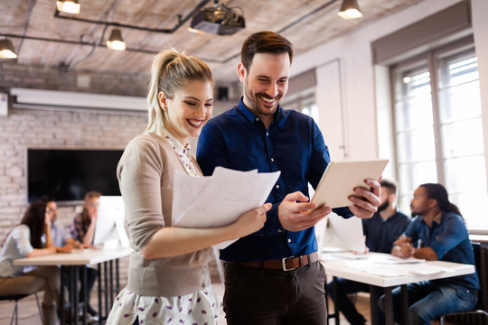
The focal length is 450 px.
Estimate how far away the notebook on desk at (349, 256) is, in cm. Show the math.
Opposite edges: (332, 255), (367, 256)
Actual span ~ 27.0 cm
Apparent span = sqrt((367 - 332)**2 + (256 - 255)**2) = 35 px
Depth = focal length * actual span / apparent span = 450 * 27.0 / 35 = 347.1 cm
